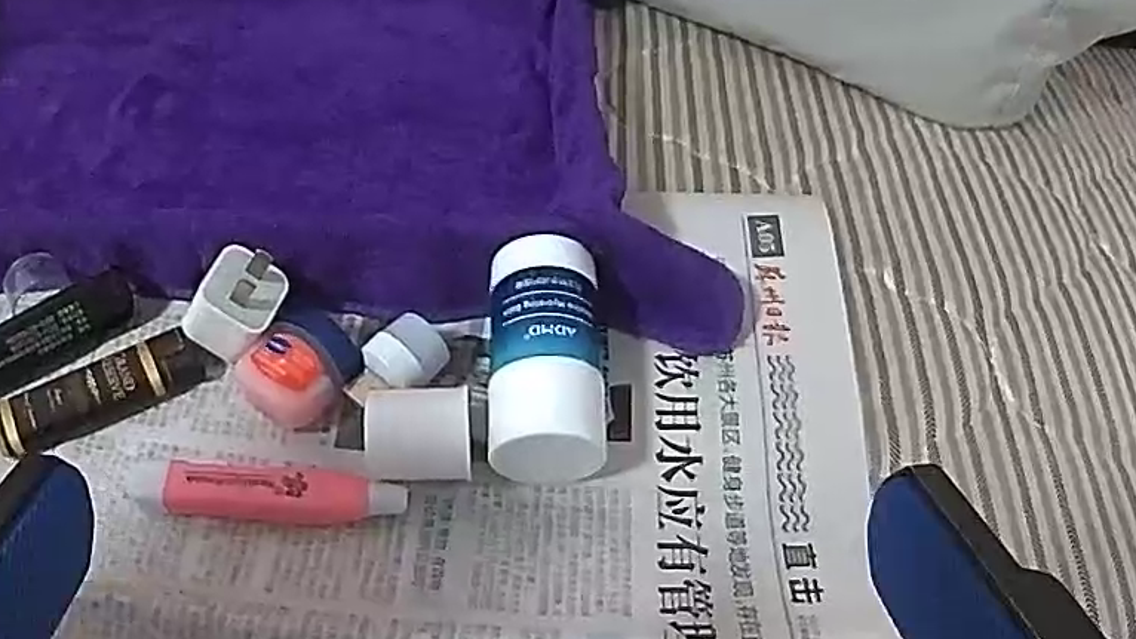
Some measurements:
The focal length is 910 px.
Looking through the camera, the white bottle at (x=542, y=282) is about 28.8 centimetres away.
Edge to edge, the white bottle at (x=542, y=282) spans 3.5 centimetres.
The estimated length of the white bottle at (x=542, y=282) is 8.1 centimetres.
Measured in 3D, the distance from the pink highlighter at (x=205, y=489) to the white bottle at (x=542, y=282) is 12.4 centimetres.
